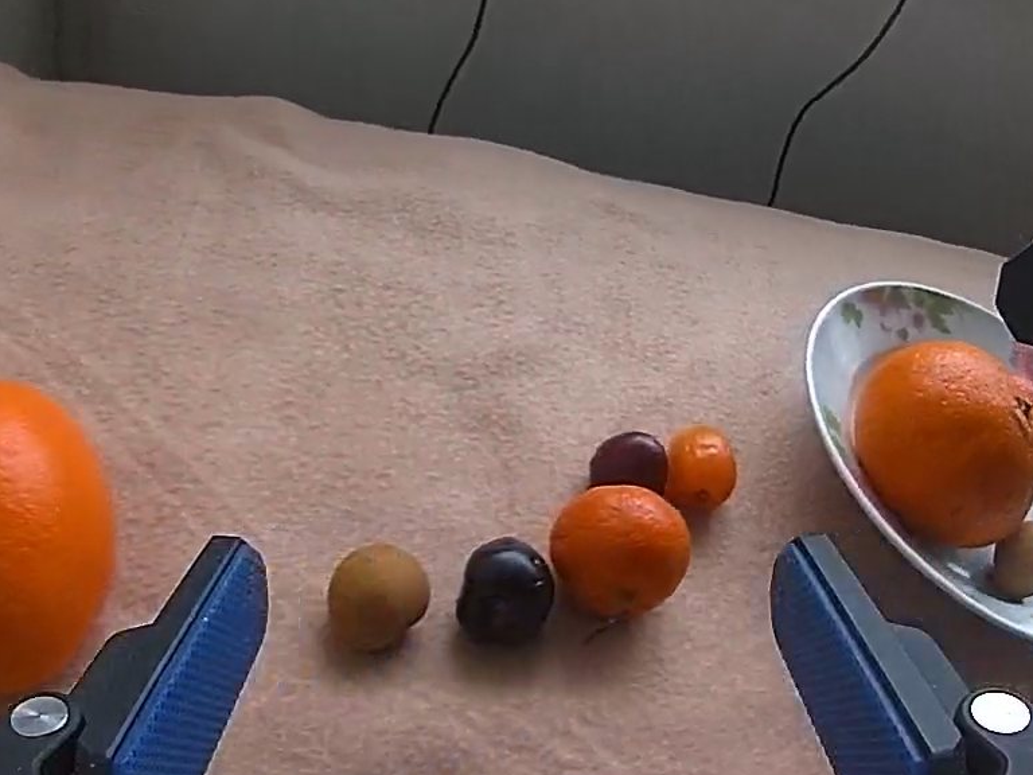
> To slide the small orange fruit at (x=698, y=464) away from the dark plum, which way do I push it, right or left, from the camera's view?
right
> Putting the small orange fruit at (x=698, y=464) into the spot the dark plum currently occupies means moving it which way in the image, left or right?
left
> If the image is cropped to the columns between its left edge and the mandarin at (x=620, y=548)'s center, is the brown fruit at (x=378, y=595)'s center inside the crop?
yes
